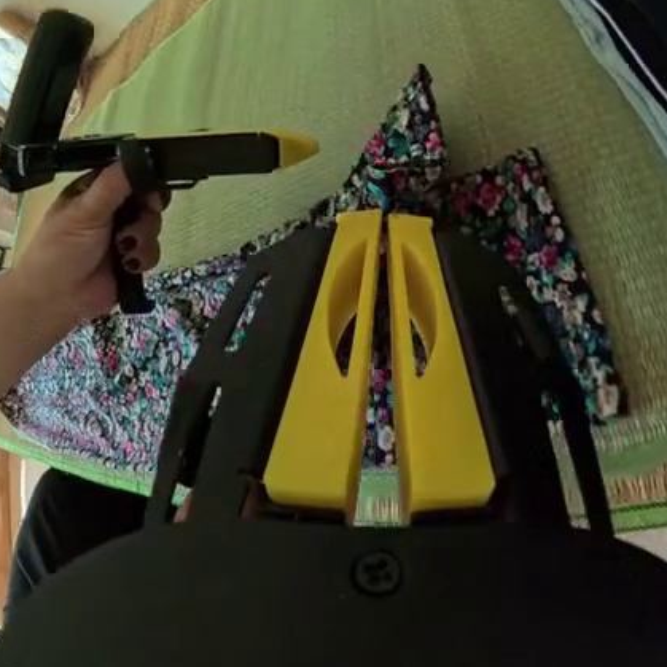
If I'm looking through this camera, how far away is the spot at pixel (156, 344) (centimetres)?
Roughly 42.8 cm
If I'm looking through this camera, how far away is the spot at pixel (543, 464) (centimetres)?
Roughly 6.5 cm
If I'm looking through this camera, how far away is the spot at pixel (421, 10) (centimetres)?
Roughly 29.3 cm
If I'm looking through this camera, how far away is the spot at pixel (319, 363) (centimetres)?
Roughly 8.1 cm
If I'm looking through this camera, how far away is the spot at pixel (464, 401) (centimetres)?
Roughly 7.5 cm
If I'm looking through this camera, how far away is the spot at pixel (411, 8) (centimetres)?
Roughly 29.9 cm
